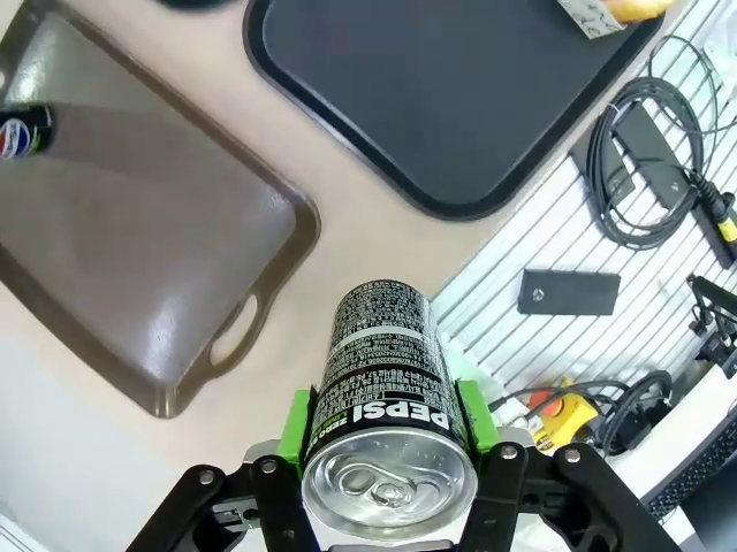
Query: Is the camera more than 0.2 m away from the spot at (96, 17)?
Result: yep
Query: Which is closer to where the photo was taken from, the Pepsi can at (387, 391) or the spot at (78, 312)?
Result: the Pepsi can at (387, 391)
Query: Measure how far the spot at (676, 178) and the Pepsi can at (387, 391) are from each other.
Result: 0.579 m
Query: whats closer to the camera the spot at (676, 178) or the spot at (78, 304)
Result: the spot at (78, 304)
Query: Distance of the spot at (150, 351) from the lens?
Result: 0.387 m
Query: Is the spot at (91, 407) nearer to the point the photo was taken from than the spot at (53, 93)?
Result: nope
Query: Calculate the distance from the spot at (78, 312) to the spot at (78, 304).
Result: 0.010 m
